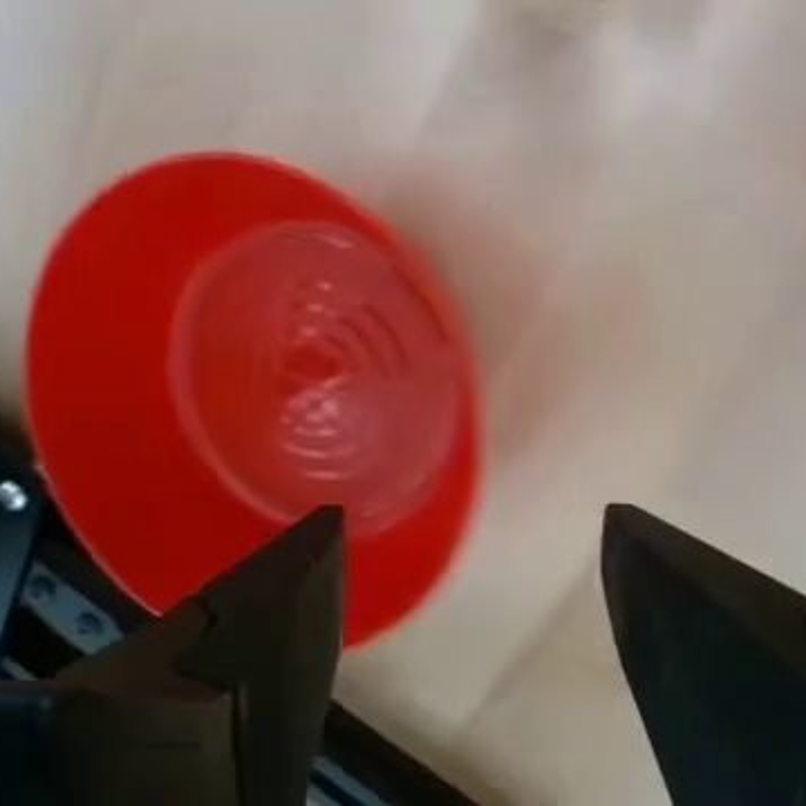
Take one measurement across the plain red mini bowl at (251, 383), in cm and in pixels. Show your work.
Physical size: about 11.3 cm
Opposite edges: (27, 350), (476, 434)
Size in the image = sqrt((476 - 27)^2 + (434 - 350)^2) = 457 px
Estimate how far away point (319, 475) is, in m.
0.20
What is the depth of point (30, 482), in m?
0.23
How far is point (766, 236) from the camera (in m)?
0.16
